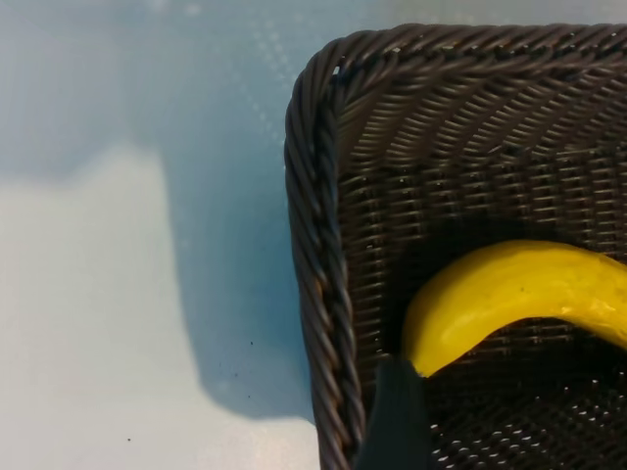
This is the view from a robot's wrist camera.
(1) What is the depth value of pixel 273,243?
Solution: about 6.9 inches
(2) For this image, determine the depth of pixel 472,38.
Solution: about 5.0 inches
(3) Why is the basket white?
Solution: The basket isn't white; it is dark brown.
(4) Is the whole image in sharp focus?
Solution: No, the dark shape at the bottom edge is blurry.
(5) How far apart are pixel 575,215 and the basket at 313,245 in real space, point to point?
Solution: about 4.9 inches
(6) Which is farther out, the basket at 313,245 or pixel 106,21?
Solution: pixel 106,21
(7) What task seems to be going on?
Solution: Picking or placing a banana
